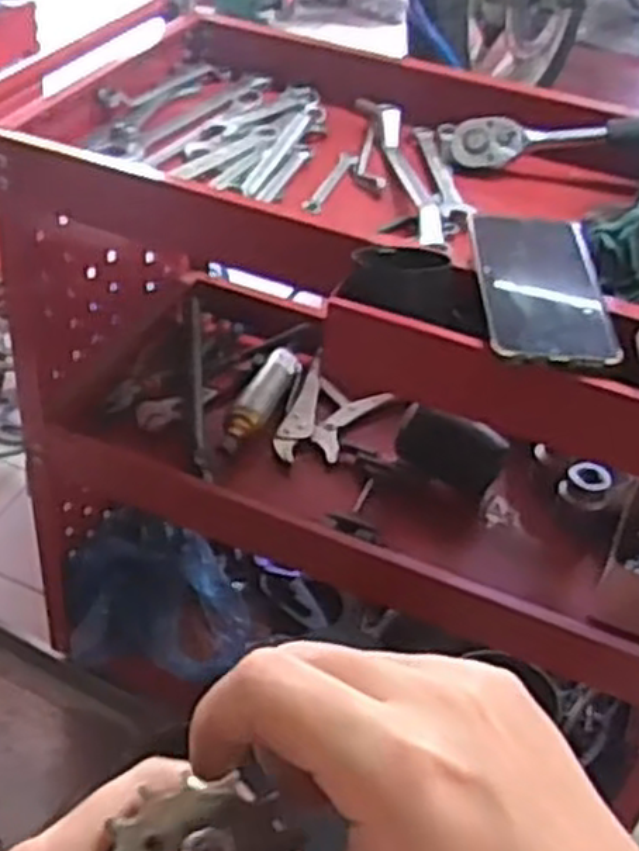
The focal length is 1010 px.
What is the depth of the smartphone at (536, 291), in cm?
65.9
